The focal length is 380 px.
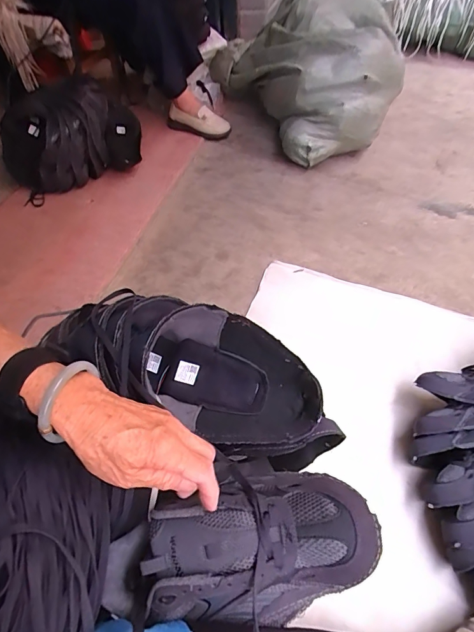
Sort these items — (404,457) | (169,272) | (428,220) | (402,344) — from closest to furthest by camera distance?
1. (404,457)
2. (402,344)
3. (169,272)
4. (428,220)

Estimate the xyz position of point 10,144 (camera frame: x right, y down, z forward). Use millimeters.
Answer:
(-773, -582, 1275)

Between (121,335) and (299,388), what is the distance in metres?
0.24

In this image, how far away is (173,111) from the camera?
4.692ft

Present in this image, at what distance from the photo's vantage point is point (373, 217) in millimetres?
1176

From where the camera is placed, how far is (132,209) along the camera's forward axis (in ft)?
3.88

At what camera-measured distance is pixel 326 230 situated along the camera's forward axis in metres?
1.14

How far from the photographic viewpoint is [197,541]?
0.32 m

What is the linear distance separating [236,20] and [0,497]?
238.5cm

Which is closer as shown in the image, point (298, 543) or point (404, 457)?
point (298, 543)

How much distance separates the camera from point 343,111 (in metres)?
1.21

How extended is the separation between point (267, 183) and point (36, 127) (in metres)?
0.79

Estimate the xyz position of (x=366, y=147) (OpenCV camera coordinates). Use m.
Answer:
(0.436, -0.572, 1.338)

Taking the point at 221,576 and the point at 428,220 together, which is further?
the point at 428,220

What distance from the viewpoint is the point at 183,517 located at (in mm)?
330

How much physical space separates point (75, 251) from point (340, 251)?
741 mm

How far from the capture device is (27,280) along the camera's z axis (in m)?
1.02

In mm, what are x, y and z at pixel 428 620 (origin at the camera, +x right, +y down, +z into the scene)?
(291, 465, 580)

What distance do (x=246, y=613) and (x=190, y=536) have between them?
0.09m

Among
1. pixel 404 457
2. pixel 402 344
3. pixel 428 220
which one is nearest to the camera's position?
pixel 404 457

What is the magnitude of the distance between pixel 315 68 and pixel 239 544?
4.483 feet

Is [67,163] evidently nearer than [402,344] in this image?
No

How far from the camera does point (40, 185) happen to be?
120.9cm
